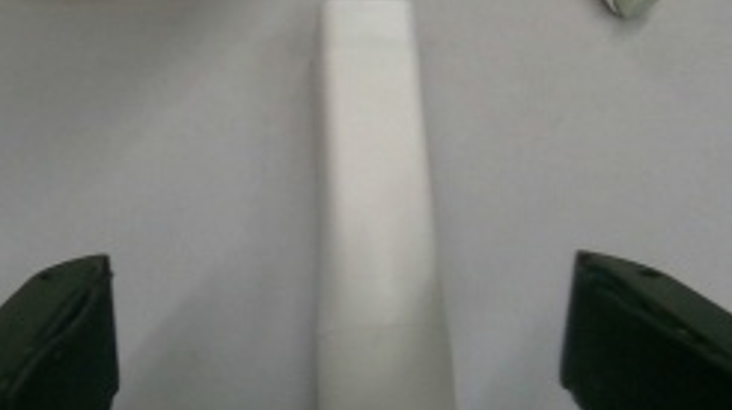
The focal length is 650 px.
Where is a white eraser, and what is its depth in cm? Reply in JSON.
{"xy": [385, 358], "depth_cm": 10.7}
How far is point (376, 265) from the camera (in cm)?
11.2
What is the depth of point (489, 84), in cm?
14.8
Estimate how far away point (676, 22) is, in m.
0.154
